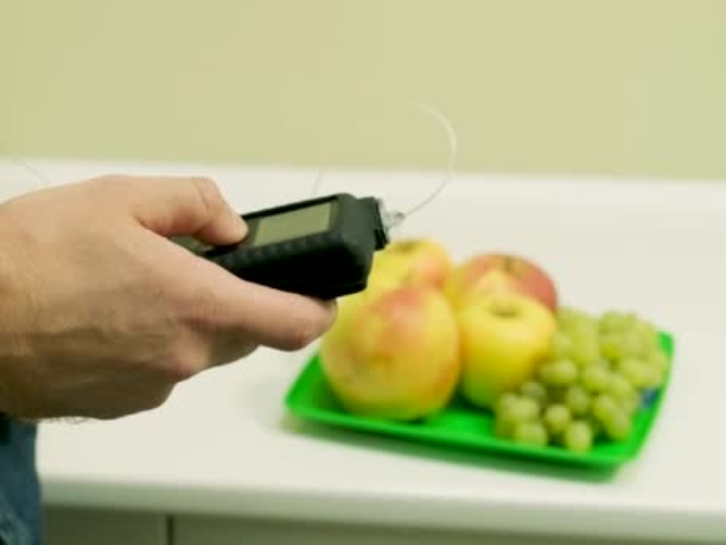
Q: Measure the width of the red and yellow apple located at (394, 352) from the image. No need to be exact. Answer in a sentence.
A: I'd estimate 8 cm.
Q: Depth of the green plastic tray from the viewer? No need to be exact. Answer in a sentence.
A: The green plastic tray sits about 115 cm away.
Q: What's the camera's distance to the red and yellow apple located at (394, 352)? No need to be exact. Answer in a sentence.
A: The red and yellow apple located at (394, 352) sits about 112 cm away.
